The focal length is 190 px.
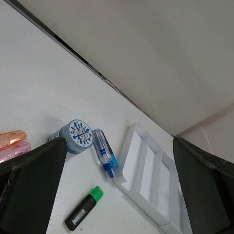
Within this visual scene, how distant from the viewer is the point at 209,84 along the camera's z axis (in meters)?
0.790

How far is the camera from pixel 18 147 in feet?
1.104

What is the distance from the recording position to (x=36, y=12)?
0.571 metres

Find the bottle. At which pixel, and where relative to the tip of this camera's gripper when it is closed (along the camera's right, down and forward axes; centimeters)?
[104, 153], offset (-3.2, 7.3, 32.6)

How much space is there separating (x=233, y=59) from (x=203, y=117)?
0.332m

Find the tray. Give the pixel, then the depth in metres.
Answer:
(152,181), 0.617 metres

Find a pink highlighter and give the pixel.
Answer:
[3,155]

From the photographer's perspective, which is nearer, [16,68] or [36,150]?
[36,150]

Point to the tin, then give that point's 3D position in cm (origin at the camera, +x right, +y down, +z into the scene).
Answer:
[77,137], at (-7.5, 3.9, 37.1)

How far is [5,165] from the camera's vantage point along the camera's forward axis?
3.65 inches

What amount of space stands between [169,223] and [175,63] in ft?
1.771

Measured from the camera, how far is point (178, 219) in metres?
0.576

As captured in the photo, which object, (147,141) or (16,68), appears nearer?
(16,68)

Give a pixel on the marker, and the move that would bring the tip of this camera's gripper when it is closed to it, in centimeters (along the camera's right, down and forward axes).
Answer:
(83,208), offset (-6.6, 15.9, 22.0)

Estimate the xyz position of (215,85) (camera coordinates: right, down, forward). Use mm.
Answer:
(422, -137, 794)

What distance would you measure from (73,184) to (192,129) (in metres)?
0.808

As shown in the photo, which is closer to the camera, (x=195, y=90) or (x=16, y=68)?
(x=16, y=68)

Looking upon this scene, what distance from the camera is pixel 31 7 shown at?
561 mm

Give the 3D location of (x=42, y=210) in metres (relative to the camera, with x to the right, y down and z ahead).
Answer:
(-0.042, 0.052, 0.108)

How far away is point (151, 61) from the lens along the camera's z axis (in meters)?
0.703

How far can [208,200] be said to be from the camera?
81mm

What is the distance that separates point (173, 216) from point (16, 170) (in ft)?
2.049
